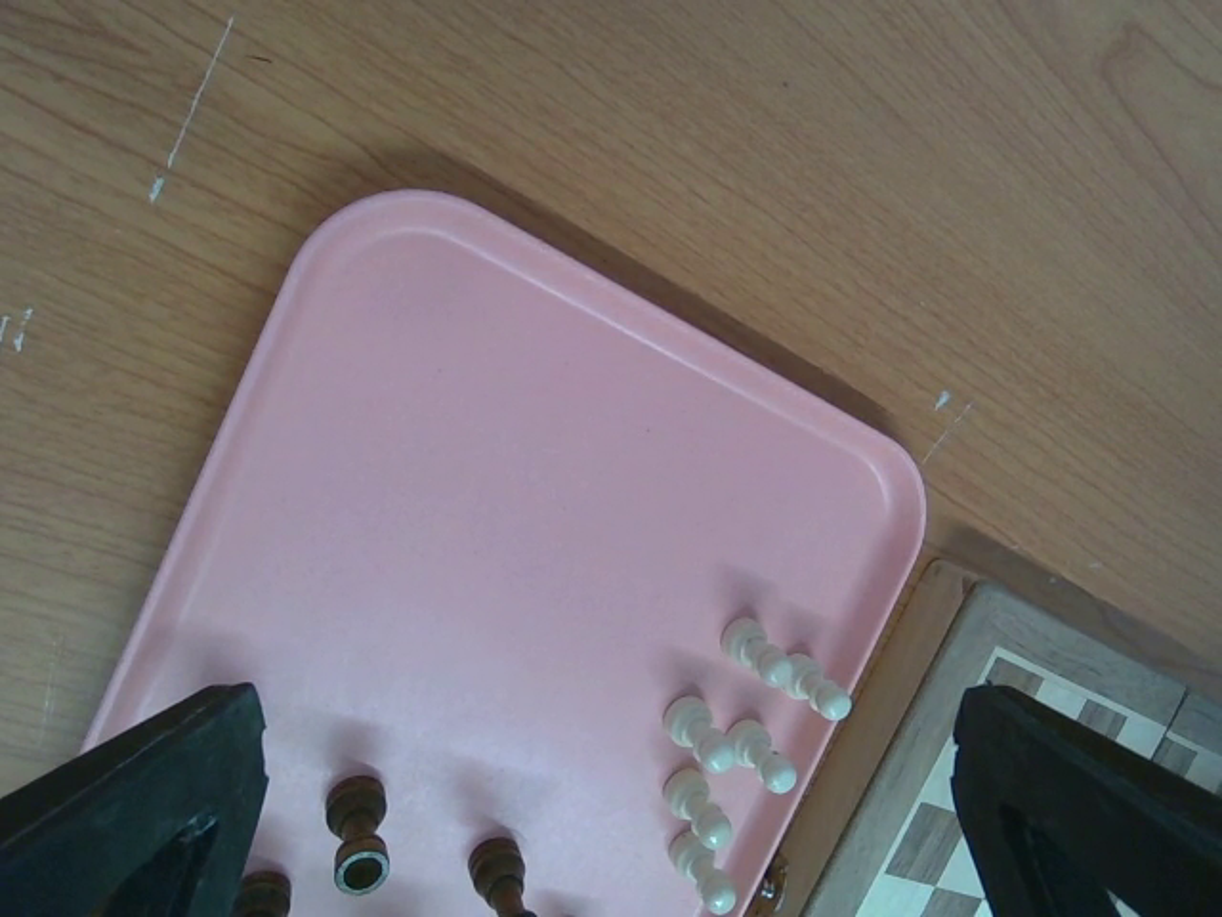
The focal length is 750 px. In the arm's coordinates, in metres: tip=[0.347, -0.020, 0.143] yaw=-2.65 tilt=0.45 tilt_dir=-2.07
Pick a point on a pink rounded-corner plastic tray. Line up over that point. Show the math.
Pink rounded-corner plastic tray: pixel (493, 497)
Spot straight below the gripper: (441, 504)
Offset right in the picture ≈ 0.015 m
Offset up in the picture ≈ 0.000 m
Picture right, in the arm's axes = (cos(yaw), sin(yaw)) = (cos(-2.65), sin(-2.65)) = (-0.882, -0.472)
Picture up, in the arm's axes = (-sin(yaw), cos(yaw)) = (0.472, -0.882)
Move = offset right × picture right + offset up × picture up = 0.015 × (-0.882, -0.472) + 0.000 × (0.472, -0.882) = (-0.013, -0.007) m
Target = tip + move = (0.347, -0.020) + (-0.013, -0.007) = (0.334, -0.027) m
Distance to move = √((-0.013)² + (-0.007)²) = 0.015 m
Already lined up (within 0.02 m)? 0.015 < 0.02, so yes
